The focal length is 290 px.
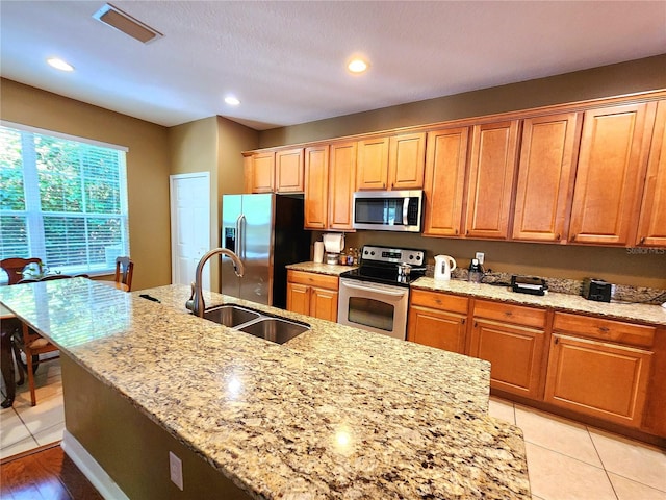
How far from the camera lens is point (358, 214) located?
3.14 meters

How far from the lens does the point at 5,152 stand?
9.57 feet

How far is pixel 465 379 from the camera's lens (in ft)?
3.14

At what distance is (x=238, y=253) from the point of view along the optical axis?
11.6ft

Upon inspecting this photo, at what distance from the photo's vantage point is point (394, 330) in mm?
2639

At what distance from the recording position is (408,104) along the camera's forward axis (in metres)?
3.11

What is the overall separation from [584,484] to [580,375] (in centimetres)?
68

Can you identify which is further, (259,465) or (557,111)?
(557,111)

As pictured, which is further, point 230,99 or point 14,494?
point 230,99

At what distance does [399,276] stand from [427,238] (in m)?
0.57

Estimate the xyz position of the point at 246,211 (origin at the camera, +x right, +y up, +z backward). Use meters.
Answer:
(-1.03, 0.45, -3.42)

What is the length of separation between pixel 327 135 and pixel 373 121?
62 cm

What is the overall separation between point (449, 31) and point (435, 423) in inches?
90.3

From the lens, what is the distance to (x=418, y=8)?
1.71 metres

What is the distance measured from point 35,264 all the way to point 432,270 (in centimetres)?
397

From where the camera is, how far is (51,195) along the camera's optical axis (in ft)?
10.6

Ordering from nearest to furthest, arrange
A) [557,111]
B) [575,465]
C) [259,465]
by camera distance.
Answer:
[259,465] → [575,465] → [557,111]

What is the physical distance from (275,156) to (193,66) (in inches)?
54.7

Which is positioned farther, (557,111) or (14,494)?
(557,111)

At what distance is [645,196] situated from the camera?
2010 millimetres

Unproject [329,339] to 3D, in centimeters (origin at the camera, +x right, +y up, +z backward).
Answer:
(-2, -39, -127)

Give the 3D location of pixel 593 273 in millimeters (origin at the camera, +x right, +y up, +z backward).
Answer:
(2165, -194, -2389)

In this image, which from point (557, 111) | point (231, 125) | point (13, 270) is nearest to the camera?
point (557, 111)
